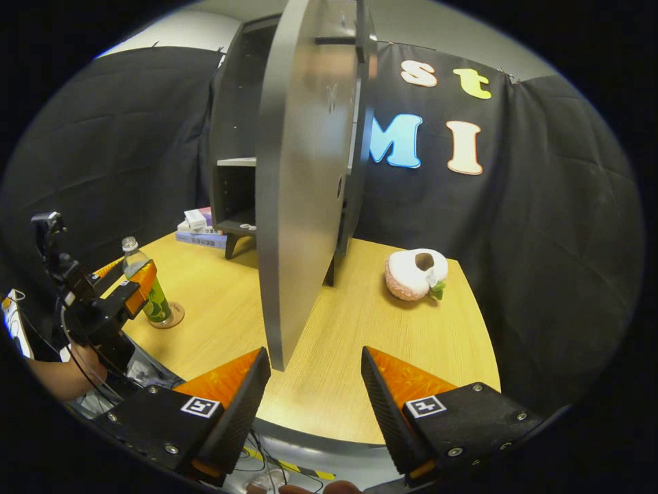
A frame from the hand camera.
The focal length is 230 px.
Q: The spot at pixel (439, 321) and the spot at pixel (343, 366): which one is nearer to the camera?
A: The spot at pixel (343, 366) sits closer.
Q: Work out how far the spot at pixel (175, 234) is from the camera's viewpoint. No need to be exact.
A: I'd estimate 0.69 metres.
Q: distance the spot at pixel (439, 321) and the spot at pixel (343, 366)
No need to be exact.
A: roughly 0.27 metres
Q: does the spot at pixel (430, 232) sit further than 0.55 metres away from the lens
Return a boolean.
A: true
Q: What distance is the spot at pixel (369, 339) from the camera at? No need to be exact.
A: Approximately 0.39 metres.
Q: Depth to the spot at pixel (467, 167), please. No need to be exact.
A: 0.72 metres, roughly.
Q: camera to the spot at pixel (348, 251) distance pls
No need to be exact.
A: 0.72 metres from the camera.
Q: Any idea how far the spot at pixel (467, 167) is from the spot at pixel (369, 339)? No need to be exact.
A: 0.83 metres or so.
